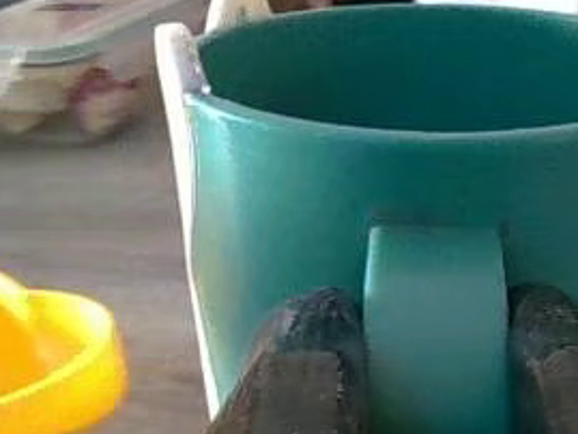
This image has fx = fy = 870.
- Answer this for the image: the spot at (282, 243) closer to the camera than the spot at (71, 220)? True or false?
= True
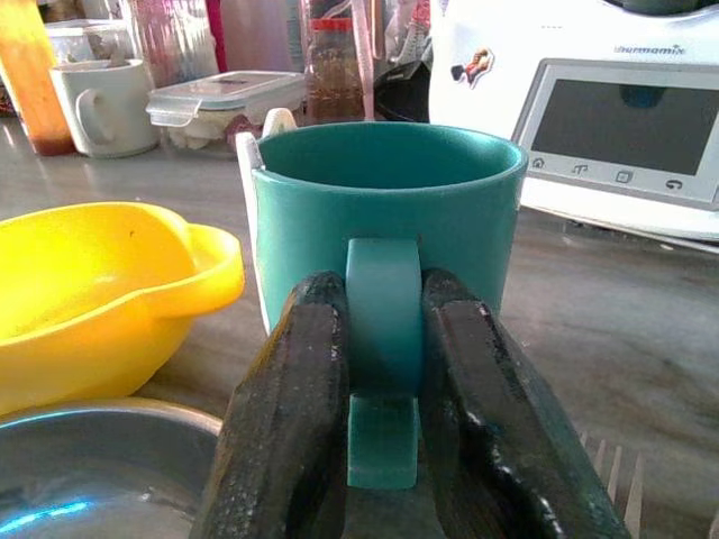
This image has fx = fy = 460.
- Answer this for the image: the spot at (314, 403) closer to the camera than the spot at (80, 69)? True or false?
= True
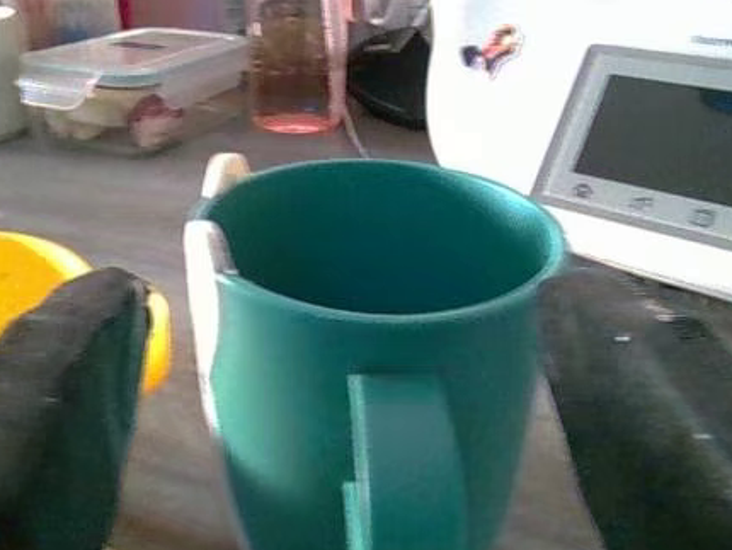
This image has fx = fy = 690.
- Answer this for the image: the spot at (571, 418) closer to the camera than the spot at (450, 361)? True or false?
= True
